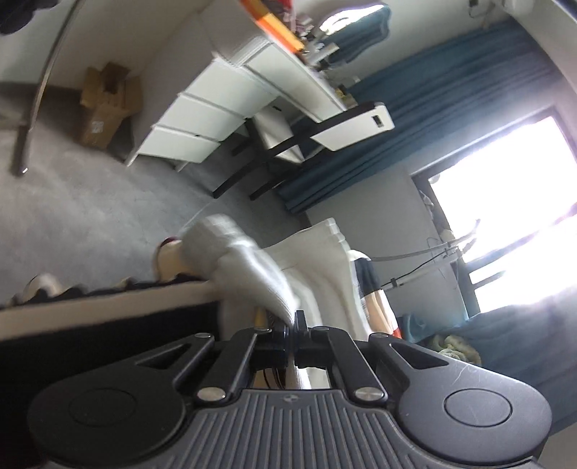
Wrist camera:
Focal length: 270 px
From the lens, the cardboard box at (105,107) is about 0.7 m away.
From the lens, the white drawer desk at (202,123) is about 1.0 m away.
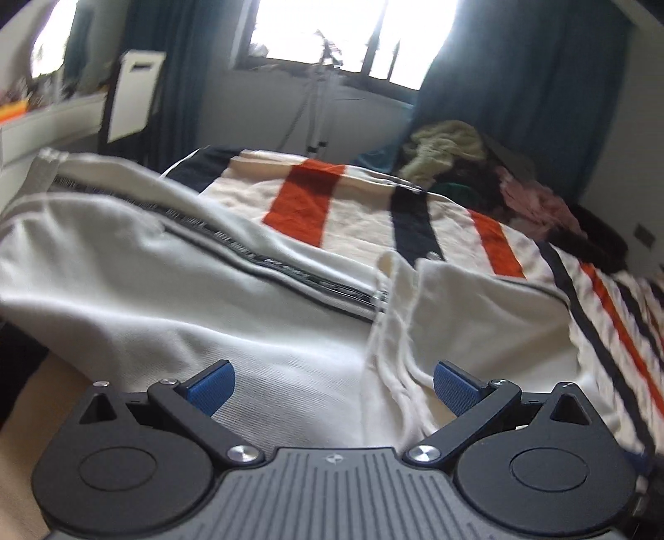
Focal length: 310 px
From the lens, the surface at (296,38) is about 1.5 m away.
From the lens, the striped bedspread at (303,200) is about 0.5 m away.
